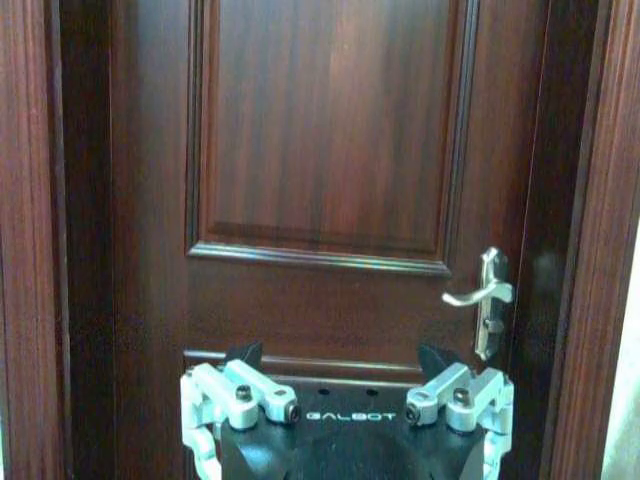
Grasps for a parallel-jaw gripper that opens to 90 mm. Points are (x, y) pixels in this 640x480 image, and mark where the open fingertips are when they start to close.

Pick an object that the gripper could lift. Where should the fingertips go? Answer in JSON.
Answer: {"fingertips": [[460, 310], [474, 272]]}

